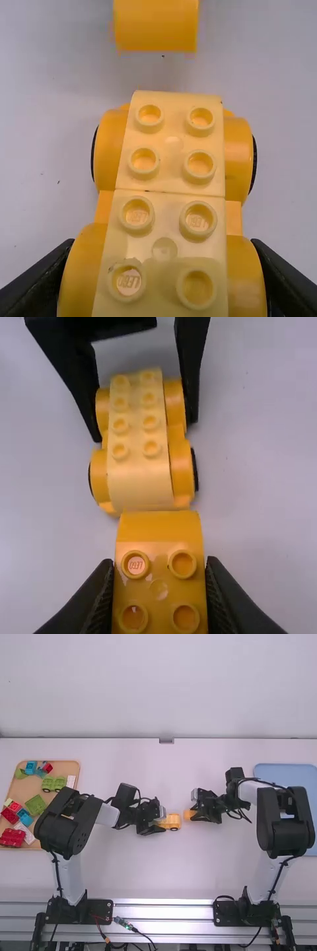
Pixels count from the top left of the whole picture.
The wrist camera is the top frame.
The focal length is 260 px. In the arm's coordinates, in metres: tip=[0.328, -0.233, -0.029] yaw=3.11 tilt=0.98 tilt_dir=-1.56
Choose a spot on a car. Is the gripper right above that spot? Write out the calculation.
Car: pixel (172, 158)
Spot straight below the gripper: (159, 254)
Error right in the picture ≈ 0.007 m
Error up in the picture ≈ 0.023 m
Picture right, in the arm's axes = (cos(yaw), sin(yaw)) = (cos(3.11), sin(3.11)) = (-1.000, 0.032)
Picture up, in the arm's axes = (-sin(yaw), cos(yaw)) = (-0.032, -1.000)
Move = error right · picture right + error up · picture up = 0.007 · (-1.000, 0.032) + 0.023 · (-0.032, -1.000) = (-0.008, -0.023) m
Target = tip + move = (0.328, -0.233) + (-0.008, -0.023) = (0.320, -0.256) m
Length of the move = √((-0.008)² + (-0.023)²) = 0.024 m
Lined up (within 0.02 m)? 0.024 ≥ 0.02, so no
